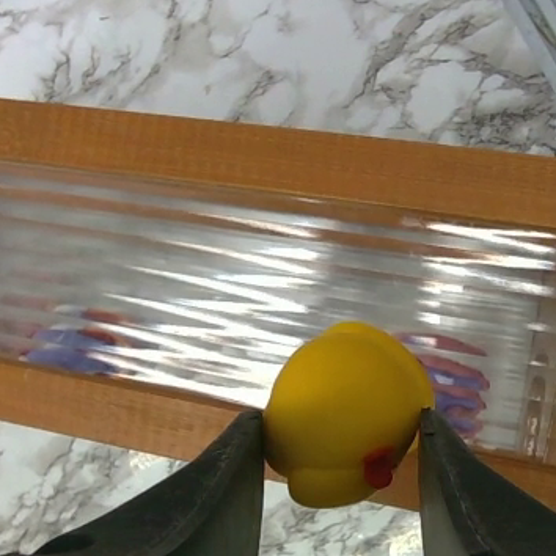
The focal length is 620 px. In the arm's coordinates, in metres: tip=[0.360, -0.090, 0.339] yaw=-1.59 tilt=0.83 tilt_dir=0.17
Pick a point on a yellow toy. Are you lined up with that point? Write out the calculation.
Yellow toy: pixel (349, 398)
Where the gripper would land, going straight down: (343, 420)
Gap right in the image ≈ 0.005 m
Gap up in the image ≈ 0.008 m
Image right, in the arm's axes = (cos(yaw), sin(yaw)) = (cos(-1.59), sin(-1.59)) = (-0.019, -1.000)
Image up, in the arm's axes = (-sin(yaw), cos(yaw)) = (1.000, -0.019)
Move = gap right * image right + gap up * image up = 0.005 * (-0.019, -1.000) + 0.008 * (1.000, -0.019) = (0.008, -0.005) m
Target = tip + move = (0.360, -0.090) + (0.008, -0.005) = (0.368, -0.095) m
Length of the move = sqrt(0.008^2 + (-0.005)^2) = 0.009 m
Lined up (within 0.02 m)? 0.009 < 0.02, so yes
